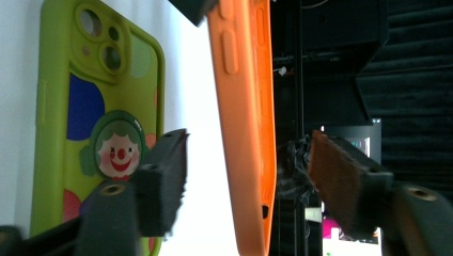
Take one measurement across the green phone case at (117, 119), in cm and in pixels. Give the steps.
Actual size ≈ 7.4 cm
Endpoints: (36, 116), (163, 122)
Size in the image = √((163 − 36)² + (122 − 116)²) = 127 px
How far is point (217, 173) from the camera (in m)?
0.289
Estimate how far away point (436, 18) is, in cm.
187.4
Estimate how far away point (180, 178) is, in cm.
8.5
